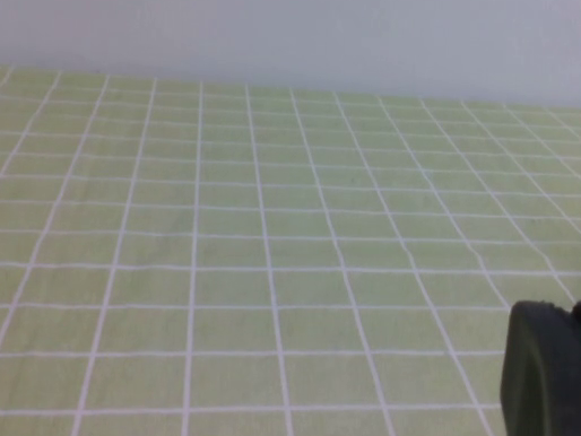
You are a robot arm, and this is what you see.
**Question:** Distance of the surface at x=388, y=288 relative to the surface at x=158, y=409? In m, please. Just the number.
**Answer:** 0.168

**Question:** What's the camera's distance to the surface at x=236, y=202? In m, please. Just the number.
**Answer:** 0.513

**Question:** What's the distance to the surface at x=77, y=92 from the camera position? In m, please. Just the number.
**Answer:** 0.672

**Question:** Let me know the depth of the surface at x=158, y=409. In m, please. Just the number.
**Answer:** 0.333

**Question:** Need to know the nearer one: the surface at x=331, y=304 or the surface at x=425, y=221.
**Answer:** surface at x=331, y=304

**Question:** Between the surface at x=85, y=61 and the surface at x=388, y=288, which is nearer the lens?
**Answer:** surface at x=388, y=288

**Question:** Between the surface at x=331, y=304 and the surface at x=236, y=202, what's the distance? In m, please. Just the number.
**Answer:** 0.134

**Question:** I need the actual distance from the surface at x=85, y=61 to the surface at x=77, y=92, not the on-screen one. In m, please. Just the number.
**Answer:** 0.045

